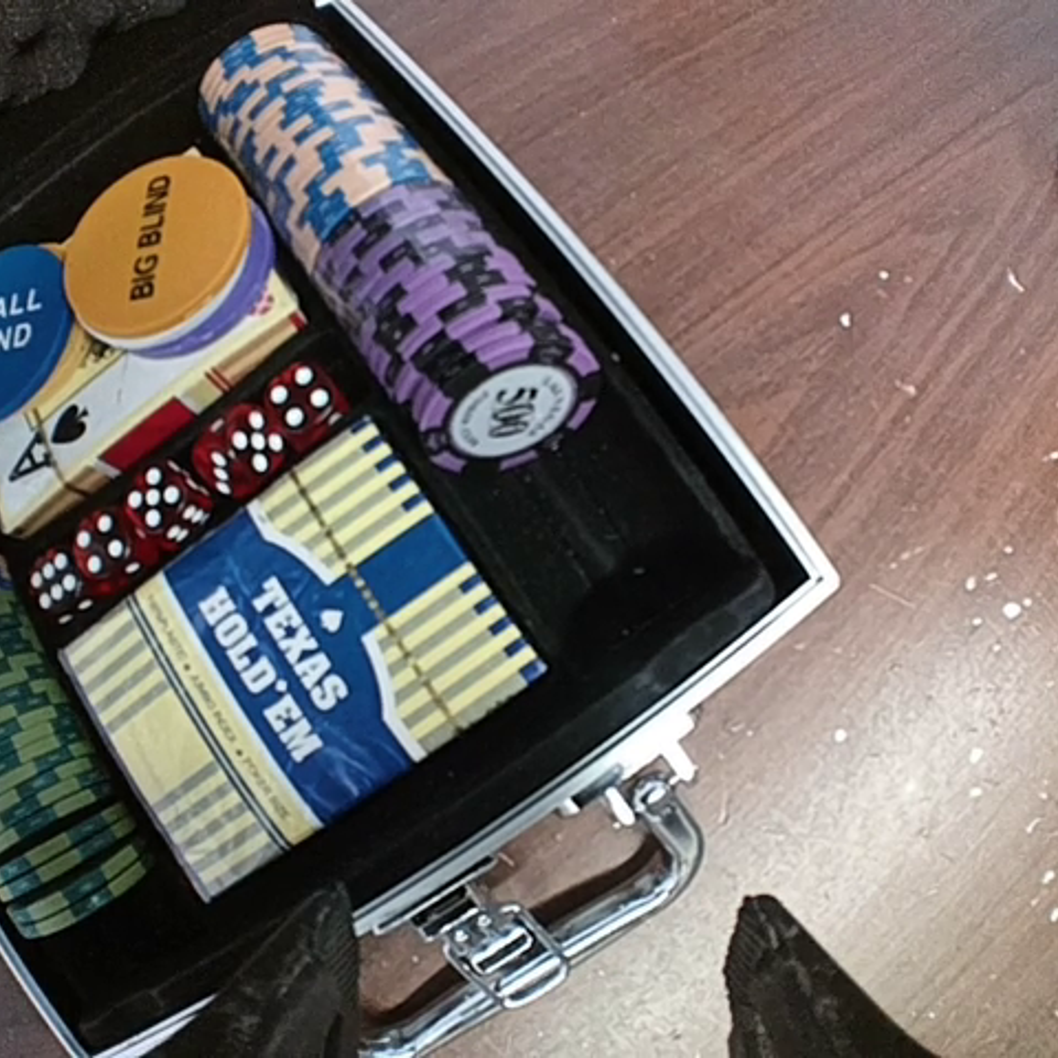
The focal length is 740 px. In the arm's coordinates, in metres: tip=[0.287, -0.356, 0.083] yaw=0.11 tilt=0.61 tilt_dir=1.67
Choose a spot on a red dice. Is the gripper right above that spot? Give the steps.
Red dice: pixel (166, 505)
Spot straight below the gripper: (540, 837)
Error right in the picture ≈ -0.086 m
Error up in the picture ≈ 0.073 m
Picture right, in the arm's axes = (cos(yaw), sin(yaw)) = (cos(0.11), sin(0.11)) = (0.994, 0.110)
Picture up, in the arm's axes = (-sin(yaw), cos(yaw)) = (-0.110, 0.994)
Move = error right × picture right + error up × picture up = -0.086 × (0.994, 0.110) + 0.073 × (-0.110, 0.994) = (-0.094, 0.063) m
Target = tip + move = (0.287, -0.356) + (-0.094, 0.063) = (0.193, -0.293) m
Length of the move = √((-0.094)² + 0.063²) = 0.113 m
Lined up (within 0.02 m)? 0.113 ≥ 0.02, so no
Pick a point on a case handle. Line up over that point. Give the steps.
Case handle: pixel (508, 957)
Spot straight below the gripper: (540, 837)
Error right in the picture ≈ -0.008 m
Error up in the picture ≈ -0.024 m
Picture right, in the arm's axes = (cos(yaw), sin(yaw)) = (cos(0.11), sin(0.11)) = (0.994, 0.110)
Picture up, in the arm's axes = (-sin(yaw), cos(yaw)) = (-0.110, 0.994)
Move = error right × picture right + error up × picture up = -0.008 × (0.994, 0.110) + (-0.024) × (-0.110, 0.994) = (-0.005, -0.025) m
Target = tip + move = (0.287, -0.356) + (-0.005, -0.025) = (0.282, -0.381) m
Length of the move = √((-0.005)² + (-0.025)²) = 0.025 m
Lined up already (within 0.02 m)? 0.025 ≥ 0.02, so no
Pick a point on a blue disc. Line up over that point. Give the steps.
Blue disc: pixel (3, 329)
Spot straight below the gripper: (540, 837)
Error right in the picture ≈ -0.134 m
Error up in the picture ≈ 0.115 m
Picture right, in the arm's axes = (cos(yaw), sin(yaw)) = (cos(0.11), sin(0.11)) = (0.994, 0.110)
Picture up, in the arm's axes = (-sin(yaw), cos(yaw)) = (-0.110, 0.994)
Move = error right × picture right + error up × picture up = -0.134 × (0.994, 0.110) + 0.115 × (-0.110, 0.994) = (-0.146, 0.100) m
Target = tip + move = (0.287, -0.356) + (-0.146, 0.100) = (0.141, -0.256) m
Length of the move = √((-0.146)² + 0.100²) = 0.177 m
Lined up already (within 0.02 m)? 0.177 ≥ 0.02, so no
